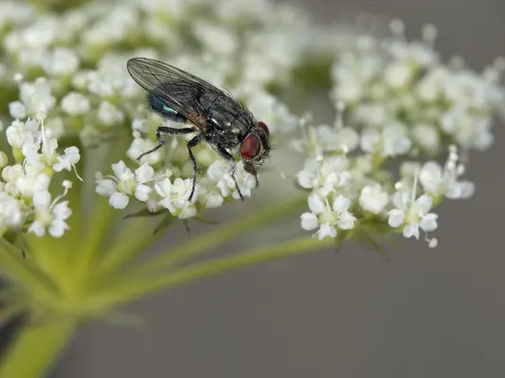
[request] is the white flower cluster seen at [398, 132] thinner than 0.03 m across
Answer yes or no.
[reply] yes
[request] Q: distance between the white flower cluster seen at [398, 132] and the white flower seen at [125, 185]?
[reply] My estimate is 0.016 m.
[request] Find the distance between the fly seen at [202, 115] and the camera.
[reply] 0.064 m or so.
